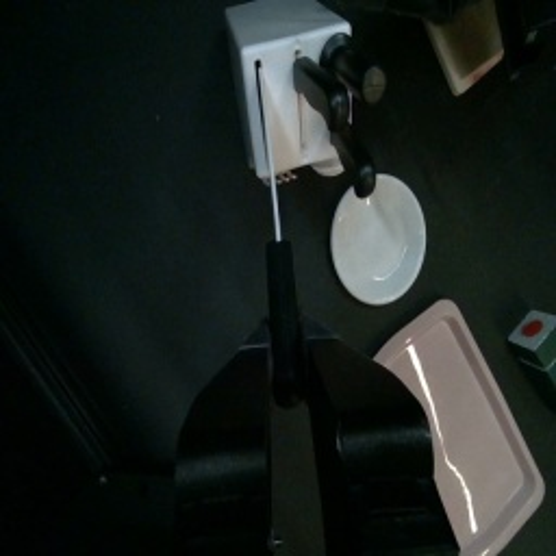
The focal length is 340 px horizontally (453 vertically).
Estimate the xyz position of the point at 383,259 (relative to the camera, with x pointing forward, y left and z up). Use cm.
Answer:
(33.6, -10.3, 1.6)

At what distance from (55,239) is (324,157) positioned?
0.264 m

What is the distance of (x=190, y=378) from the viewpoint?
0.342 m

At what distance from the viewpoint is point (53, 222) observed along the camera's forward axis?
1.059ft

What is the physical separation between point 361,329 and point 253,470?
28.9cm

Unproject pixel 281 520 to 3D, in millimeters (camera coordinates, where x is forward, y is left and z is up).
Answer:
(360, -2, -191)

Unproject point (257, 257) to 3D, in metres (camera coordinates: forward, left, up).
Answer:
(0.334, 0.021, 0.017)

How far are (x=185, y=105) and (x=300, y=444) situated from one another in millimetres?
277

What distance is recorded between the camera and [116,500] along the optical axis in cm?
33.8

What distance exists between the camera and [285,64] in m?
0.210

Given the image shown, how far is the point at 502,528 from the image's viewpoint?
36.2 centimetres

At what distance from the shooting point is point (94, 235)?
32.6 centimetres

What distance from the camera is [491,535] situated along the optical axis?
36.4 centimetres

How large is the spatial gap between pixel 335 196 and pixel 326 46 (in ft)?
0.453

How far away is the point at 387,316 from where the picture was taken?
345 mm

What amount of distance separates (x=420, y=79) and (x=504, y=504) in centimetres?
35.1

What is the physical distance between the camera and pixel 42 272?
0.326 m

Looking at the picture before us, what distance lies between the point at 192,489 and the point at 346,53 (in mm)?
184
